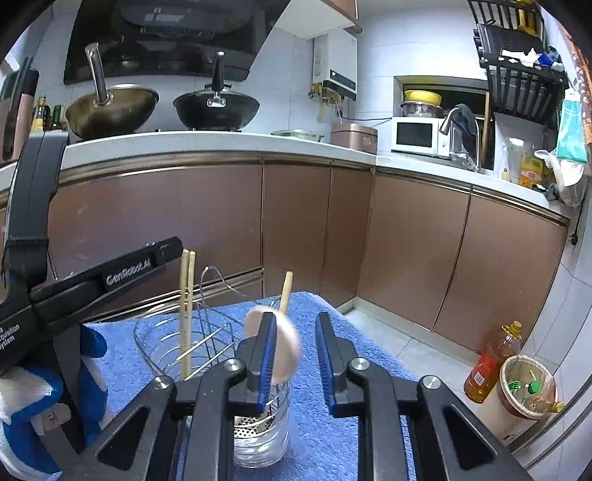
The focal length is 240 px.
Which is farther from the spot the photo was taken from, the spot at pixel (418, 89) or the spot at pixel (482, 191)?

the spot at pixel (418, 89)

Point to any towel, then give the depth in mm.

(328, 447), 179 mm

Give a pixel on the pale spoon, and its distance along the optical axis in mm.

(288, 350), 117 mm

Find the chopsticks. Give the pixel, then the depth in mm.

(186, 300), 209 mm

